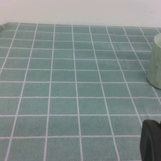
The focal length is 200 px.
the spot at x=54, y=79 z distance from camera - 390 mm
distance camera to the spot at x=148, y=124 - 106 mm
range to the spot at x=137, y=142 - 294 mm
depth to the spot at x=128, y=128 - 311 mm
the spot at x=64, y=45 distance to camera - 493 mm
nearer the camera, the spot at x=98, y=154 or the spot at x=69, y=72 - The spot at x=98, y=154
